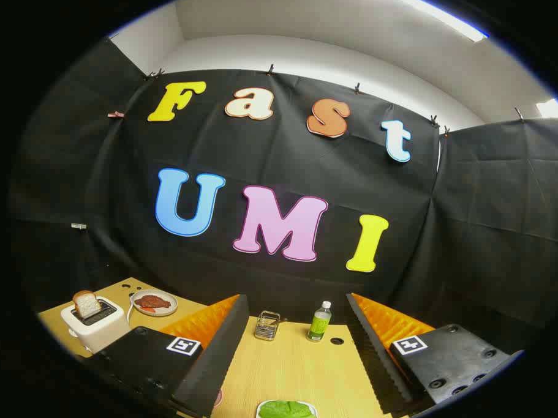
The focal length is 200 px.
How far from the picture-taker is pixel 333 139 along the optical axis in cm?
83.6

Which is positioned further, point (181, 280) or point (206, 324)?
point (181, 280)

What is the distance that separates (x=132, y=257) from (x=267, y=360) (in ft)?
2.65

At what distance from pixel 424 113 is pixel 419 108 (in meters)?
0.05

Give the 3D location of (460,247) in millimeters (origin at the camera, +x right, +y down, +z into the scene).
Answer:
(804, 192, 609)

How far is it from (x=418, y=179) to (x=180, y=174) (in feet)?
3.68

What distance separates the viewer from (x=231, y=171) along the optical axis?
2.654 ft

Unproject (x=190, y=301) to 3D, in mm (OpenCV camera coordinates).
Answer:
(-402, 457, 738)

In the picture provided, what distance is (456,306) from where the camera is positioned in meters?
0.52

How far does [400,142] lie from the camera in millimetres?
825

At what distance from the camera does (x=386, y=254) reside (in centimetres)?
81.7

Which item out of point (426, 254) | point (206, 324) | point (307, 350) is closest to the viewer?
point (206, 324)

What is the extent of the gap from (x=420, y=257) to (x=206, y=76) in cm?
159.8

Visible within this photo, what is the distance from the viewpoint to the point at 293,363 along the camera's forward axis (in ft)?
1.45

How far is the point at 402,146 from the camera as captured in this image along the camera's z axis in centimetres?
82.5

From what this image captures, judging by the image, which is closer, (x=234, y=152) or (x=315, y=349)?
(x=315, y=349)

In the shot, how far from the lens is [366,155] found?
32.73 inches
